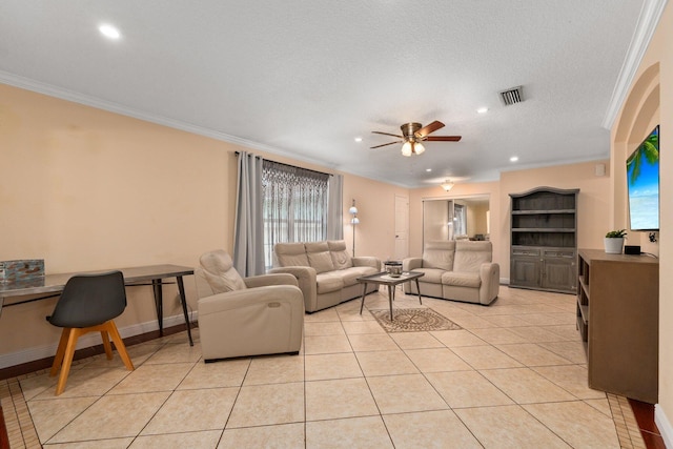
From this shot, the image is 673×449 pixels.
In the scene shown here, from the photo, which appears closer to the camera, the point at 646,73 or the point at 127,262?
the point at 646,73

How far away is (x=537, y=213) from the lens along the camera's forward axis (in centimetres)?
586

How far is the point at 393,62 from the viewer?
93.7 inches

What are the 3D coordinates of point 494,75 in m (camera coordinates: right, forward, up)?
(1.32, 2.57, 1.25)

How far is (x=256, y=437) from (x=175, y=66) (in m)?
2.72

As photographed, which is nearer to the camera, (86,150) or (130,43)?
(130,43)

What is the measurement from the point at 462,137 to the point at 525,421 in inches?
134

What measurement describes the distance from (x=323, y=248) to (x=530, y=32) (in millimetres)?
3933

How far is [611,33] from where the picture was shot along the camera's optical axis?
2029 millimetres

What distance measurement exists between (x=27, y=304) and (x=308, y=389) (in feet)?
8.53

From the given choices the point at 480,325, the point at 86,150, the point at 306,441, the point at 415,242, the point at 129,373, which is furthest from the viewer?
the point at 415,242

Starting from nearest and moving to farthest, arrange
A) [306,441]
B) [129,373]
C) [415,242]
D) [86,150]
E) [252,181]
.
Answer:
[306,441]
[129,373]
[86,150]
[252,181]
[415,242]

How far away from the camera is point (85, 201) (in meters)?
3.04

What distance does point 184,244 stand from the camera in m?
3.83

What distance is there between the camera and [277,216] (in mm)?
4957

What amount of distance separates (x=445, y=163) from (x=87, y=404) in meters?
5.86

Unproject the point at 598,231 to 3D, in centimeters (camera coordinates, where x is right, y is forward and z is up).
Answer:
(460, 538, -13)

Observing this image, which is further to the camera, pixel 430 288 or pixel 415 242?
pixel 415 242

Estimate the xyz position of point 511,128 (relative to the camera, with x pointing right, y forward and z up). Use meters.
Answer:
(2.24, 3.92, 1.22)

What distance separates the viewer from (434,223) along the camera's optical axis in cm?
901

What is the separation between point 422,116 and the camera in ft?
11.3

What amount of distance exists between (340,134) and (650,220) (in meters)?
3.17

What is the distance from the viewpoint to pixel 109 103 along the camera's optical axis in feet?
10.3
